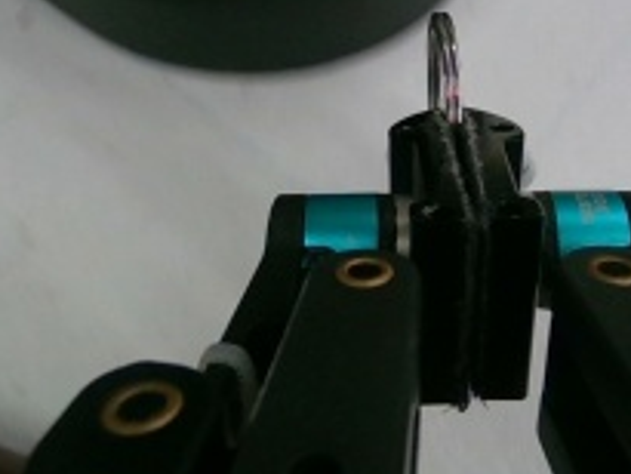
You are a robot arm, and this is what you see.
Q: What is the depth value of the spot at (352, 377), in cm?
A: 6.2 cm.
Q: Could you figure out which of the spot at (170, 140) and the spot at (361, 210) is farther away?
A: The spot at (170, 140).
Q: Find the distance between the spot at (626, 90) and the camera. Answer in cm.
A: 19.3 cm.
